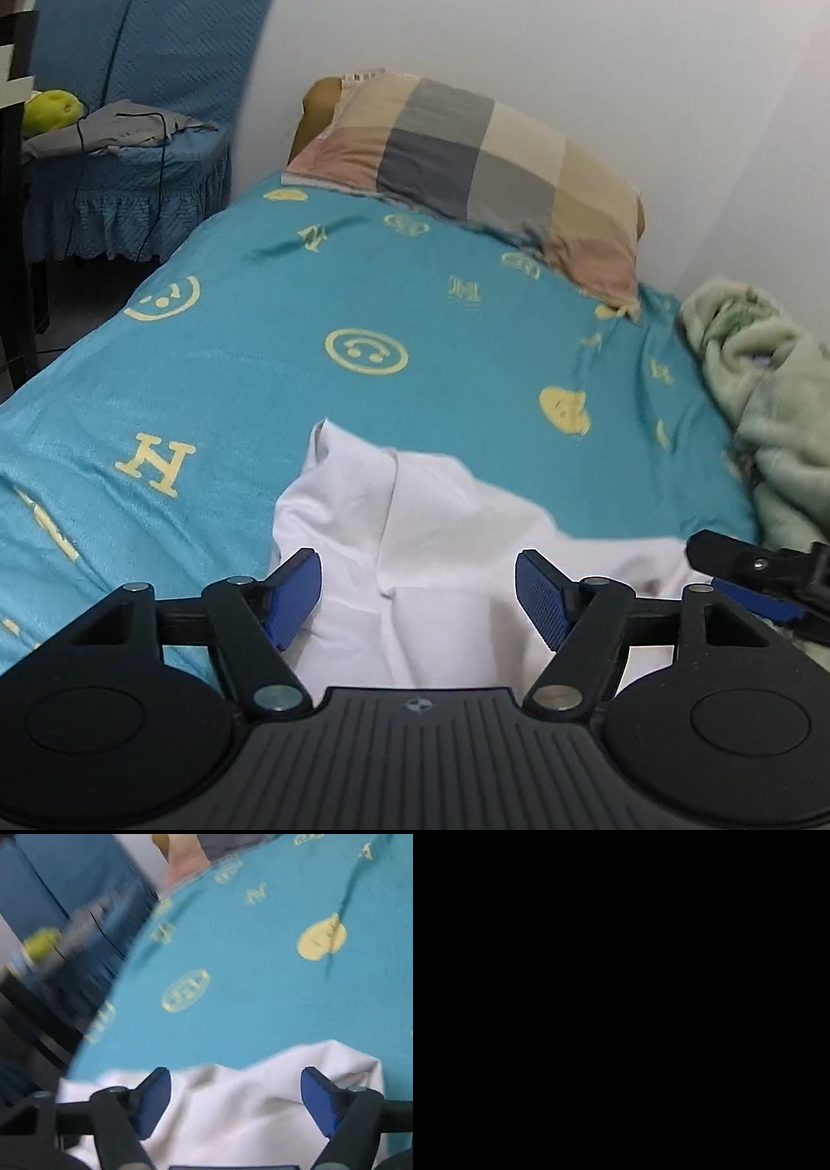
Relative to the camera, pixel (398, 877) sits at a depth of 386 mm.
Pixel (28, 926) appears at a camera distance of 1359 mm.
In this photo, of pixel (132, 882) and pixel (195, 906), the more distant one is pixel (132, 882).
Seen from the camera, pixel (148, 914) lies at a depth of 1161 mm.
